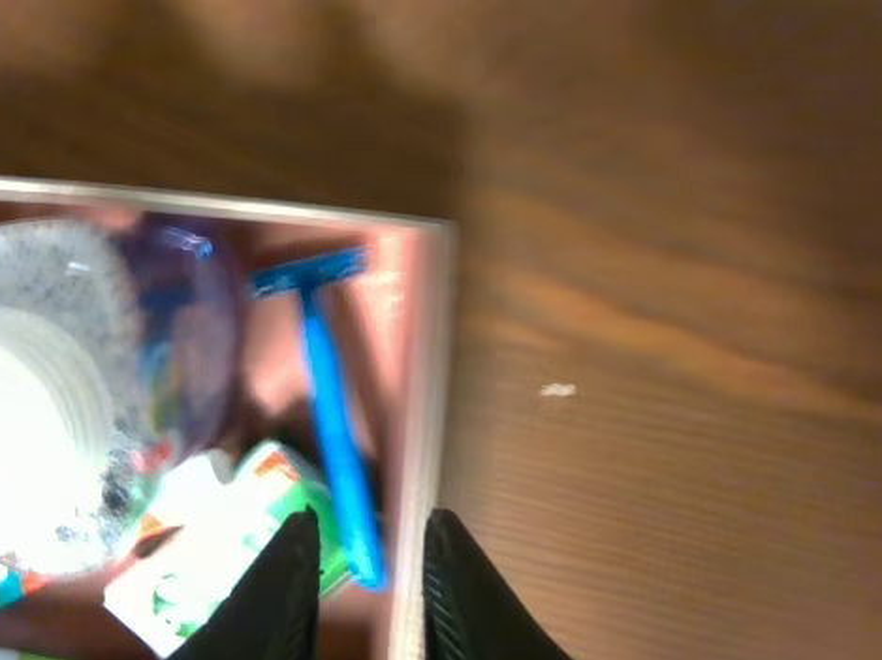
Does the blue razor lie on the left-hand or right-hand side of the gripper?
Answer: left
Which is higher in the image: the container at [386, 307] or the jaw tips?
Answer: the container at [386, 307]
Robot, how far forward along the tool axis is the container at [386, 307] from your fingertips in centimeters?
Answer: about 13.4 cm
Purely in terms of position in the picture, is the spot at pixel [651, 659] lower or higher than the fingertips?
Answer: lower
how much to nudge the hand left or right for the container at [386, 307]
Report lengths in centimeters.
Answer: 0.5 cm to the right
